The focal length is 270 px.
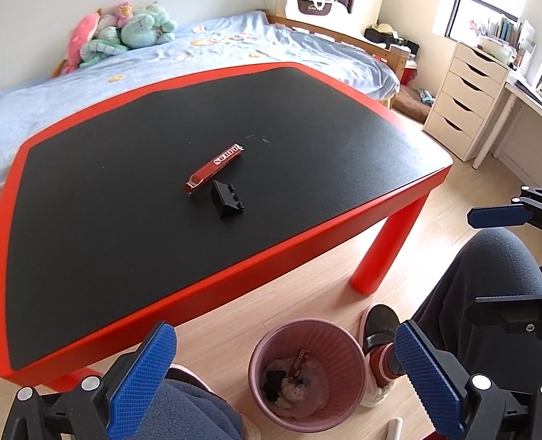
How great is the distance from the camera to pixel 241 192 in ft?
0.979

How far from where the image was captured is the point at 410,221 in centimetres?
51.8

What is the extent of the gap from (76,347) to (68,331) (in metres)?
0.017

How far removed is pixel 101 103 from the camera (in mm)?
474

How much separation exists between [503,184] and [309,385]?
1.690 m

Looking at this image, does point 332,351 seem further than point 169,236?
Yes

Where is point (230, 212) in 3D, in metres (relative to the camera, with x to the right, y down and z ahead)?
(-0.040, -0.008, 0.271)

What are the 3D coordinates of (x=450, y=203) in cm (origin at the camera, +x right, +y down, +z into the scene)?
(81.0, -9.6, 105.0)

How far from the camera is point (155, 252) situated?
9.45 inches

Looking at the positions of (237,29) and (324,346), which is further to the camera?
(237,29)

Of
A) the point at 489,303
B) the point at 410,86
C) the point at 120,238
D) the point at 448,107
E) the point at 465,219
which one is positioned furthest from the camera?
the point at 410,86

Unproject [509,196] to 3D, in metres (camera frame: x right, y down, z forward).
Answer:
(1.437, -0.196, 1.190)

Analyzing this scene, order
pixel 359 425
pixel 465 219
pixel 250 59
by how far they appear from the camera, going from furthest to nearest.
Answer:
pixel 465 219 > pixel 250 59 > pixel 359 425

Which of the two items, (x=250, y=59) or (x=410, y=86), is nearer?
(x=250, y=59)

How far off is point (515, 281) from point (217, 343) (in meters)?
0.630

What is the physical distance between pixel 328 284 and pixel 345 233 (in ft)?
1.607

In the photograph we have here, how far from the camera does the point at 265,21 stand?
4.523ft

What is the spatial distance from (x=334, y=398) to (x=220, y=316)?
0.354 metres

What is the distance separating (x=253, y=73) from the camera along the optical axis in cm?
56.7

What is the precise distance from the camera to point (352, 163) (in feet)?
1.144

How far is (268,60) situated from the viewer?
87.2cm

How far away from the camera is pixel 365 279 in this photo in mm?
695

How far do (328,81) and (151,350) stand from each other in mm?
632
